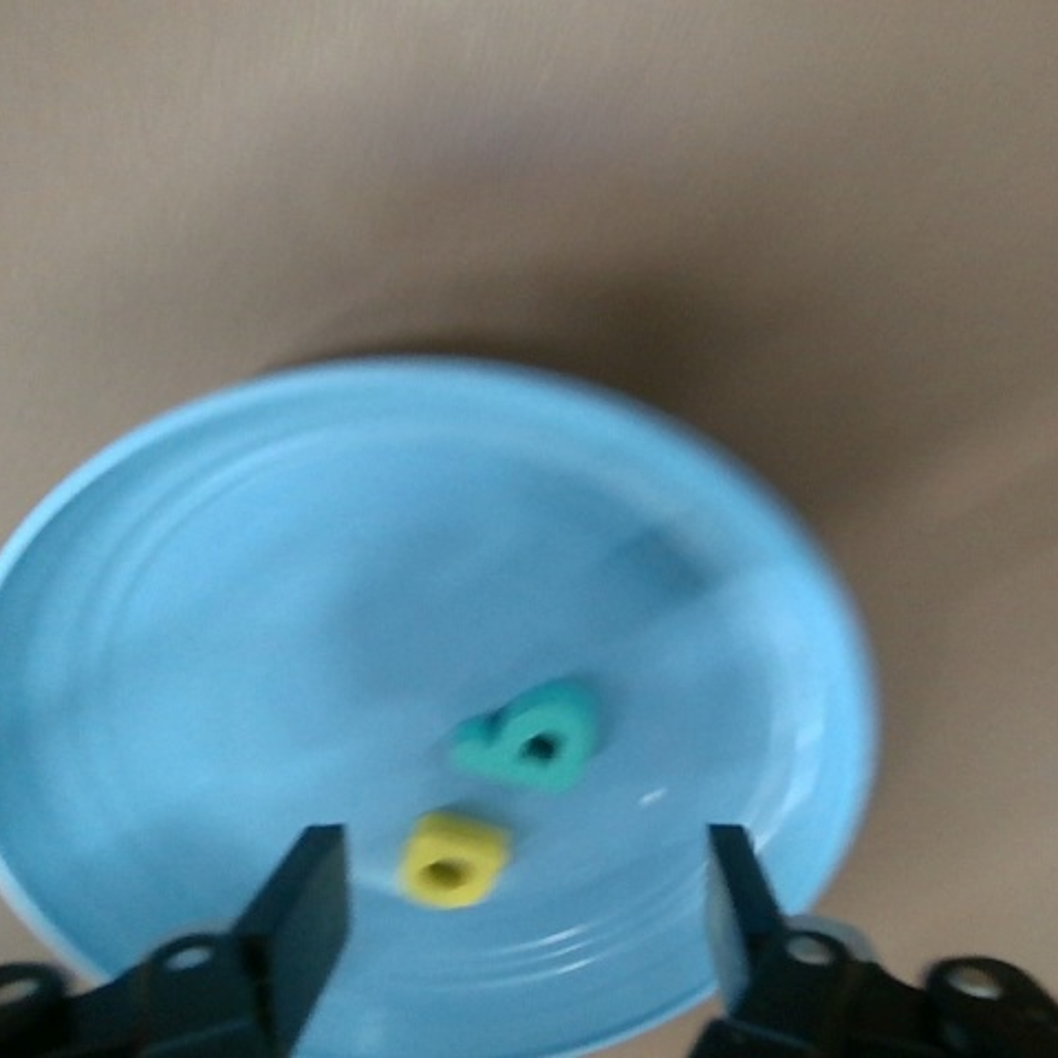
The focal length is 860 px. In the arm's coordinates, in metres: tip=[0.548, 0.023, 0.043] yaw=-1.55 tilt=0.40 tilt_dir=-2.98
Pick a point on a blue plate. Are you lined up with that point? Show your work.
Blue plate: pixel (199, 664)
Going straight down, the gripper lands at: (524, 736)
Offset right in the picture ≈ -0.071 m
Offset up in the picture ≈ 0.020 m
Picture right, in the arm's axes = (cos(yaw), sin(yaw)) = (cos(-1.55), sin(-1.55)) = (0.021, -1.000)
Picture up, in the arm's axes = (-sin(yaw), cos(yaw)) = (1.000, 0.021)
Move = offset right × picture right + offset up × picture up = -0.071 × (0.021, -1.000) + 0.020 × (1.000, 0.021) = (0.019, 0.071) m
New position = tip + move = (0.548, 0.023) + (0.019, 0.071) = (0.567, 0.094) m
Length of the move = √(0.019² + 0.071²) = 0.073 m
Lined up (within 0.02 m)? 0.073 ≥ 0.02, so no
